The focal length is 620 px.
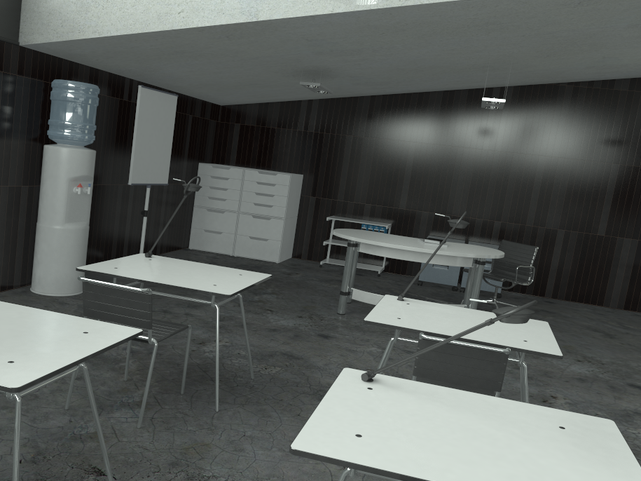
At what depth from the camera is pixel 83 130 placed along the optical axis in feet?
16.6

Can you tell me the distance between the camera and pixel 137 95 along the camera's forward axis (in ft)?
19.5

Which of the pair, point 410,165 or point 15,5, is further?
point 410,165

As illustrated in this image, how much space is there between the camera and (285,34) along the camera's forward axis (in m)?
4.77

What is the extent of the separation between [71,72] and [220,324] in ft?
8.64

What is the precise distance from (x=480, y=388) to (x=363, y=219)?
572 cm

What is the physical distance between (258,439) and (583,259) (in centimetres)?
595

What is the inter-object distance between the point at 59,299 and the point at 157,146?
6.44 feet

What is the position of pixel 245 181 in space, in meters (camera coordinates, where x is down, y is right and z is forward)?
(-0.77, -0.98, 8.08)

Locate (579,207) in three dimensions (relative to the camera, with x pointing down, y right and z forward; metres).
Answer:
(-0.40, 3.20, 7.71)

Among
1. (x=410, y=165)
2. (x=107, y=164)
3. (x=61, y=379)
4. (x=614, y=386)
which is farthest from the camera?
(x=410, y=165)

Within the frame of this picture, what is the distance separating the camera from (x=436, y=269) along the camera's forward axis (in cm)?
764

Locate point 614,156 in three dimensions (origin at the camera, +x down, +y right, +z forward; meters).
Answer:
(-1.01, 3.56, 7.56)

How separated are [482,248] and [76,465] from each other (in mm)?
4233

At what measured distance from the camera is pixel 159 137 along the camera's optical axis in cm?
635

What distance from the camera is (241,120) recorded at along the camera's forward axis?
8.65 m

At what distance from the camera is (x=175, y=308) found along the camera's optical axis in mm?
5242

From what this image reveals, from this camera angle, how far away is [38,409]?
307 cm

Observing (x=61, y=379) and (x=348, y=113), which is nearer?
(x=61, y=379)

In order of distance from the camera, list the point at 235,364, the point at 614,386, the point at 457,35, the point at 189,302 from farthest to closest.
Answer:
the point at 189,302 > the point at 457,35 > the point at 614,386 > the point at 235,364

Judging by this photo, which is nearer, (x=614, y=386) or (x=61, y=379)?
(x=61, y=379)

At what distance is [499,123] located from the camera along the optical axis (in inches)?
309

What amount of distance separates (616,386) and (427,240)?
193 centimetres
